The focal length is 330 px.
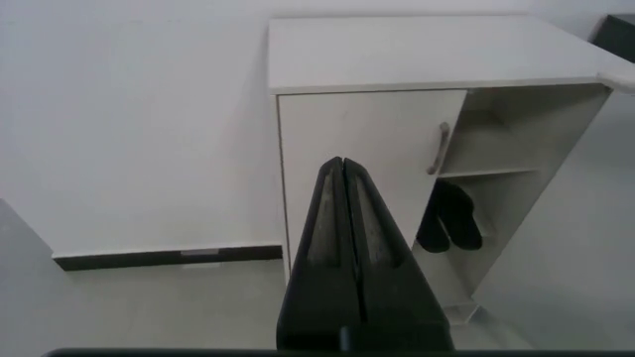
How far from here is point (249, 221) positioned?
969mm

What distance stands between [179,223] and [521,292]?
91.7cm

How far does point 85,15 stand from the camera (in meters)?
0.56

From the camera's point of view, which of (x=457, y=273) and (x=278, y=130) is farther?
(x=457, y=273)

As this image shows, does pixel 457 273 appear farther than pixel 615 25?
Yes

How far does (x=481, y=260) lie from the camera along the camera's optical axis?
83.4 cm

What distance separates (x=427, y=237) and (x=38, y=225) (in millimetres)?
1023

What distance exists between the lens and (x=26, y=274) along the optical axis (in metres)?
0.99

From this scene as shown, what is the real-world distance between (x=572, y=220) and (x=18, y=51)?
1088 millimetres

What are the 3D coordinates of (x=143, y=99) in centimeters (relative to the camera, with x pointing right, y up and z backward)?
(-36.2, 17.4, -67.5)

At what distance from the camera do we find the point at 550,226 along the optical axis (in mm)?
655

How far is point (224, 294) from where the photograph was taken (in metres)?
0.99

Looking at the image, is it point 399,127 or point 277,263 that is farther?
point 277,263

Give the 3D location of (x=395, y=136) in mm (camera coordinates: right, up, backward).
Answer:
(120, 69, -486)

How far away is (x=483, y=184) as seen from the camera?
837 millimetres

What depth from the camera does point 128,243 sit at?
38.12 inches

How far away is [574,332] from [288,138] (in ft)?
2.54

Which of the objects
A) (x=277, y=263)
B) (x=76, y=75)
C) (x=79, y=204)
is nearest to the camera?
(x=76, y=75)

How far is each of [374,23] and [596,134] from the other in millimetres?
428

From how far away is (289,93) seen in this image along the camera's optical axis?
0.42 m

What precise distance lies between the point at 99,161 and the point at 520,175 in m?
0.96

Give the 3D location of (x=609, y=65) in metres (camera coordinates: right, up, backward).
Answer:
(0.446, 0.177, -0.483)

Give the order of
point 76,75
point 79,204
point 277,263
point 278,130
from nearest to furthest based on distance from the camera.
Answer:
point 278,130 → point 76,75 → point 79,204 → point 277,263
